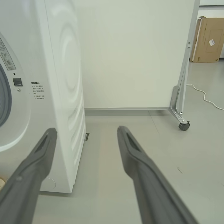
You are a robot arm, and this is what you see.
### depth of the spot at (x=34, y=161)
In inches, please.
3.0in.

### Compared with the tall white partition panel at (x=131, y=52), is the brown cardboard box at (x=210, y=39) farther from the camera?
Yes.

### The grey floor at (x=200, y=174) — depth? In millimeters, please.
718mm.

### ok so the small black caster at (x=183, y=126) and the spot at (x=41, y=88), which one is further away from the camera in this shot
The small black caster at (x=183, y=126).

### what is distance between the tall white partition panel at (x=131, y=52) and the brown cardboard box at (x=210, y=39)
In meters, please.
2.428m.

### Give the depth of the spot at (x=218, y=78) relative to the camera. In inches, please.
78.9in.

